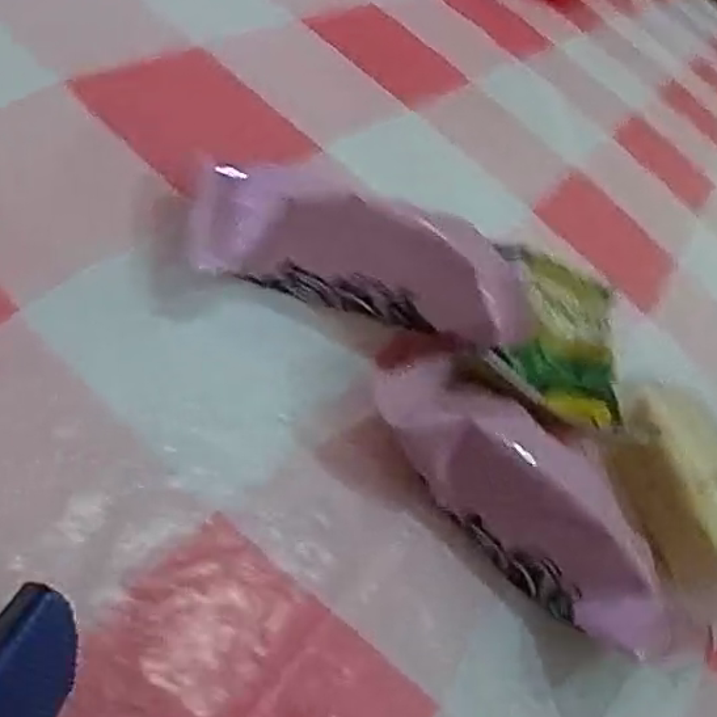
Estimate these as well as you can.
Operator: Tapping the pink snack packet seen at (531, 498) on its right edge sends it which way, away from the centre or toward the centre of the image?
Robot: toward the centre
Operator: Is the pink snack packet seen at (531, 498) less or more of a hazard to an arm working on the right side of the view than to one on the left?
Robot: more
